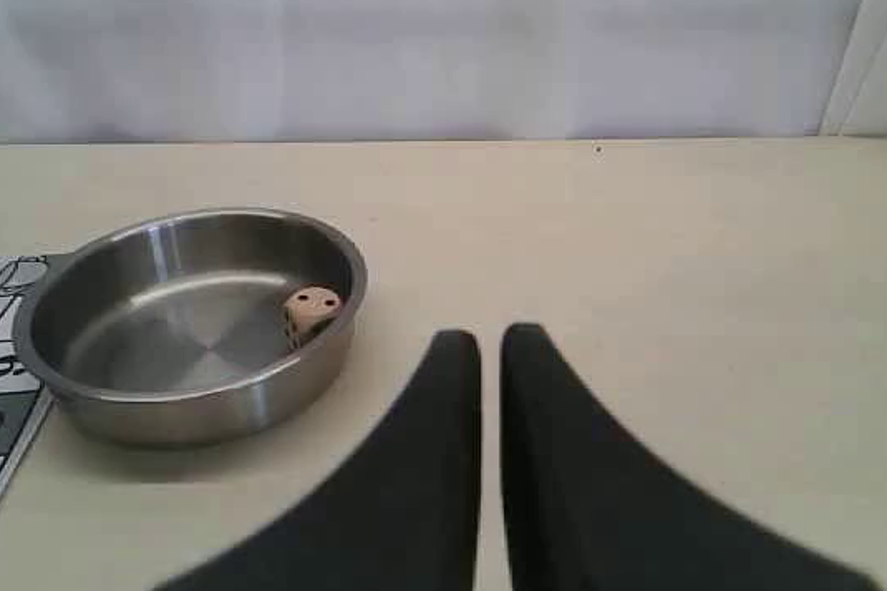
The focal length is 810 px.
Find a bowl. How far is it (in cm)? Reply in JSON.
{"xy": [179, 410], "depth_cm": 36.3}
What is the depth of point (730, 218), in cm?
60.1
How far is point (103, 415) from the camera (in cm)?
36.9
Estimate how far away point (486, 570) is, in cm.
34.1
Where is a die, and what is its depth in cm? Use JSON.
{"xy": [312, 316], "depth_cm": 44.3}
